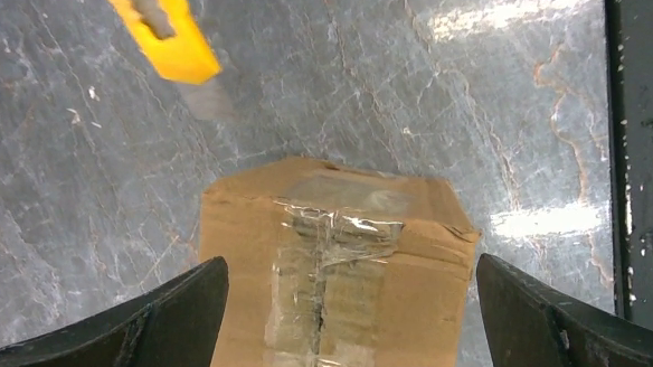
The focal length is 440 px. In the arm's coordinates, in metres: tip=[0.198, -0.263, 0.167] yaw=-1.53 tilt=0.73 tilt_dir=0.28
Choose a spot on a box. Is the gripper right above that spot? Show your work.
Box: pixel (351, 262)
Going straight down, the gripper lands at: (363, 249)
Gap right in the image ≈ -0.004 m
Gap up in the image ≈ -0.006 m
Image right, in the arm's axes = (cos(yaw), sin(yaw)) = (cos(-1.53), sin(-1.53)) = (0.041, -0.999)
Image up, in the arm's axes = (-sin(yaw), cos(yaw)) = (0.999, 0.041)
Move = gap right × image right + gap up × image up = -0.004 × (0.041, -0.999) + (-0.006) × (0.999, 0.041) = (-0.006, 0.004) m
Goal = tip + move = (0.198, -0.263) + (-0.006, 0.004) = (0.192, -0.259) m
Distance to move = √((-0.006)² + 0.004²) = 0.007 m
Lined up (within 0.02 m)? 0.007 < 0.02, so yes
